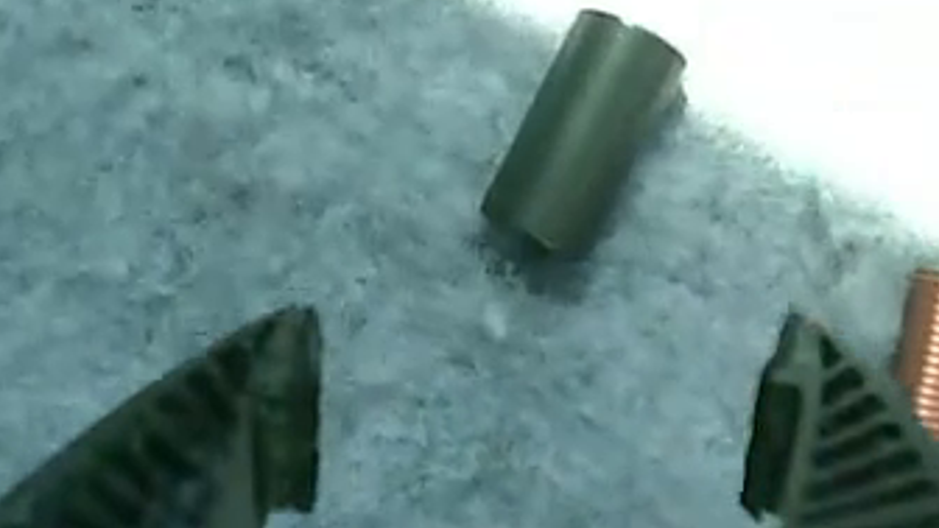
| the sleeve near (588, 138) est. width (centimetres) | 1.7 |
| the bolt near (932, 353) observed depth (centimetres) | 17.8 |
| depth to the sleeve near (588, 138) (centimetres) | 17.7 |
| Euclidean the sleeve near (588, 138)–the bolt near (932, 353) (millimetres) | 57 |
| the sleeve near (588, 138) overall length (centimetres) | 3.4 |
